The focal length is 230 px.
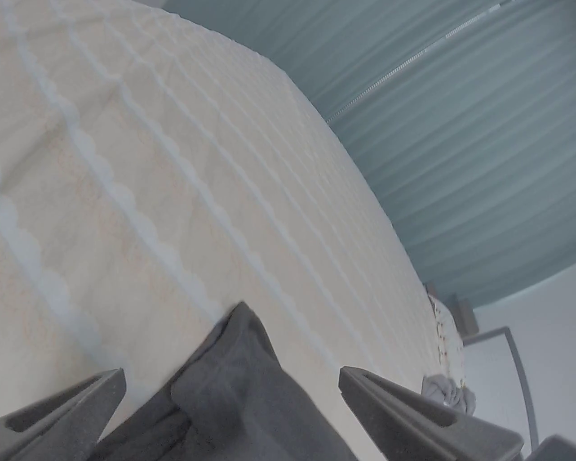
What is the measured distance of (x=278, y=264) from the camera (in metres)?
0.259

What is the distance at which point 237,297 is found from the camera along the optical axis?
19.0 centimetres

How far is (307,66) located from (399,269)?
126.8 centimetres

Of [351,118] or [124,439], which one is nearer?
[124,439]

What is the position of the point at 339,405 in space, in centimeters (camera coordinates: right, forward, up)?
(7.2, 23.4, -20.2)

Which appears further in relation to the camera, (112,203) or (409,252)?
(409,252)

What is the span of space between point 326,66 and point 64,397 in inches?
65.93

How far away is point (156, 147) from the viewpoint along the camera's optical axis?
0.631ft

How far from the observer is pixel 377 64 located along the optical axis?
1.230 metres

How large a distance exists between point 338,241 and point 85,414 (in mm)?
434

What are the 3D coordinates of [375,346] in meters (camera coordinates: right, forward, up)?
(0.165, 0.386, -0.198)

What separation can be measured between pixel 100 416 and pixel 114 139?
0.656ft

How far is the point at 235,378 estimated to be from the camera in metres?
0.143

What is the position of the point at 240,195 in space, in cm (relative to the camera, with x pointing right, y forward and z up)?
(-5.3, 26.2, 4.0)

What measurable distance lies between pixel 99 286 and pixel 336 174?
67.5 cm

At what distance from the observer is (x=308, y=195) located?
427mm

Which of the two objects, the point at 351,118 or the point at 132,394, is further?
the point at 351,118

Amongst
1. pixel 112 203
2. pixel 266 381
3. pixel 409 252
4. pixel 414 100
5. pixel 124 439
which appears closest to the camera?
pixel 124 439

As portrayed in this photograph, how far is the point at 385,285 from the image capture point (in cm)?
59.7

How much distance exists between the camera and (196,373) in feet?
0.405

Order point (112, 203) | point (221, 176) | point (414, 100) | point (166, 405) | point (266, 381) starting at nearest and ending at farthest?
point (166, 405), point (112, 203), point (266, 381), point (221, 176), point (414, 100)

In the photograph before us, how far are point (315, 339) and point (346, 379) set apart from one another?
0.575ft

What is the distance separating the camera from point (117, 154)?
6.08 inches
